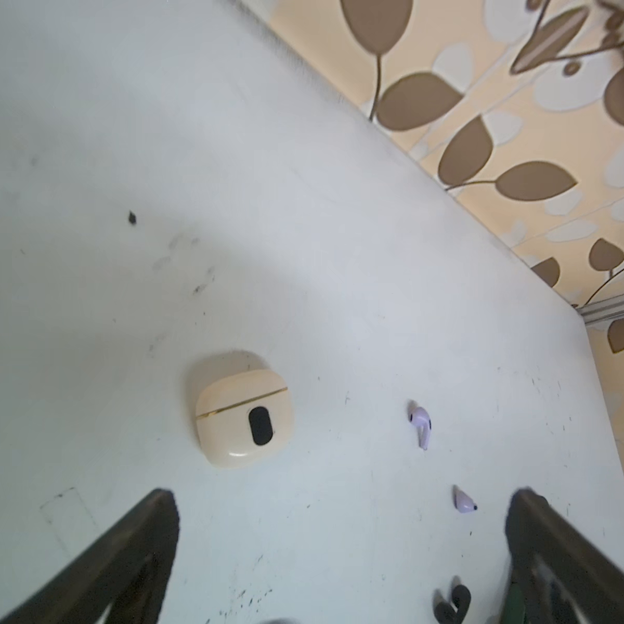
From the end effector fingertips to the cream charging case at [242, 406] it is 10.4 centimeters.
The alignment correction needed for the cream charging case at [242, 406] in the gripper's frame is 5.2 centimeters left and 3.6 centimeters down.
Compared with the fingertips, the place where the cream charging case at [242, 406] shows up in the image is higher.
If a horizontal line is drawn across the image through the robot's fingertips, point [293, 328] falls above it.
